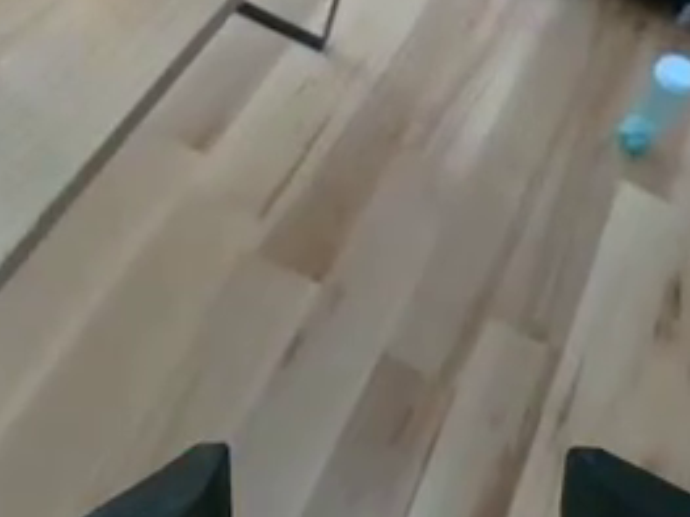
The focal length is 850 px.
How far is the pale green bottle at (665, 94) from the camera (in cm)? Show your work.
Actual size ≈ 6.9 cm
Edges: (631, 156), (687, 58)
Size in the image = sqrt((687 - 631)^2 + (156 - 58)^2) = 113 px
Distance from the camera = focal length * actual size / size in the image = 850 * 6.9 / 113 = 51.9 cm
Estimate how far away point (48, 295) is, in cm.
41.1
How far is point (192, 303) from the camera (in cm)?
42.6
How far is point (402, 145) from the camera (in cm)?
50.9
